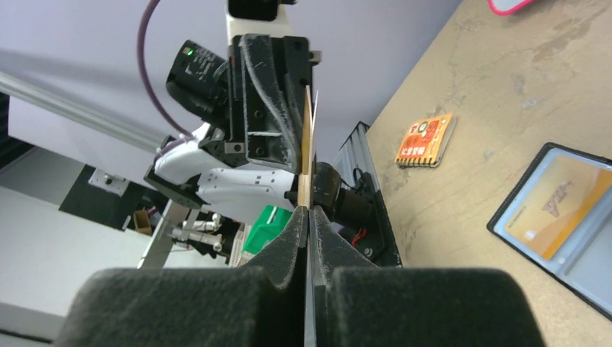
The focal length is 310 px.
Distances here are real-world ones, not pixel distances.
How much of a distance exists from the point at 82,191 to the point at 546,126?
1.343 meters

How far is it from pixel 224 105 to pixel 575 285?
0.351 m

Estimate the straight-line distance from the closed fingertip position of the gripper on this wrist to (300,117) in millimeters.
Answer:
89

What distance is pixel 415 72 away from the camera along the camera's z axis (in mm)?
629

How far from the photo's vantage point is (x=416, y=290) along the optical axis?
3.3 cm

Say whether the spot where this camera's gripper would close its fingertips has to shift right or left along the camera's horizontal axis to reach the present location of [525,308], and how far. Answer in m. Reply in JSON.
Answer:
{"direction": "right", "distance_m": 0.024}

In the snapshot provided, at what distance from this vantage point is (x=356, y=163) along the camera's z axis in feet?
2.336

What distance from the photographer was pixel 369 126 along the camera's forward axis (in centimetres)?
78.4

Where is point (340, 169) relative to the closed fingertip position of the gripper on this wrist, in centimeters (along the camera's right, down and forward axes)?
(7.2, -3.8, 62.6)

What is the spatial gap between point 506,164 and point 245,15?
30.9cm

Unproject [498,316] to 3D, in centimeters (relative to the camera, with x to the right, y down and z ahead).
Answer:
(1.9, 1.4, 3.1)

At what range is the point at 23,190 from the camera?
3.137 m

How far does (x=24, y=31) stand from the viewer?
0.659m

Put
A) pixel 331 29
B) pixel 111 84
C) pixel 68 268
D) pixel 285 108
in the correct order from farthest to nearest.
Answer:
pixel 68 268 → pixel 111 84 → pixel 331 29 → pixel 285 108

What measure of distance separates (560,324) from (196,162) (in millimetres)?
458

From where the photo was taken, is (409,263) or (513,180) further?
(409,263)

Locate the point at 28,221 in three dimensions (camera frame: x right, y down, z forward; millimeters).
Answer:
(-2757, 415, 3011)

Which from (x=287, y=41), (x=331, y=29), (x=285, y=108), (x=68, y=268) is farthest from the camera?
(x=68, y=268)

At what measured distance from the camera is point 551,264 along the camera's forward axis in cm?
25.6

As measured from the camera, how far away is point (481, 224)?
1.133 ft

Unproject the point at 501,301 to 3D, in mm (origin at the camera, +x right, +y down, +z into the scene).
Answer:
(20, 13, 32)

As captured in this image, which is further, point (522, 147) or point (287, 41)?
point (522, 147)

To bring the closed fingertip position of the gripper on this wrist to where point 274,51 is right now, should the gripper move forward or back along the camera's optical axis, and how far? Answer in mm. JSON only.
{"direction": "forward", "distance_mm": 95}

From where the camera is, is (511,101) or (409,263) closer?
(511,101)

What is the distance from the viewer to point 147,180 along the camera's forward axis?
1.787 ft

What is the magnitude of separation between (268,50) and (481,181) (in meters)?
0.286

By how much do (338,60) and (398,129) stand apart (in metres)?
0.213
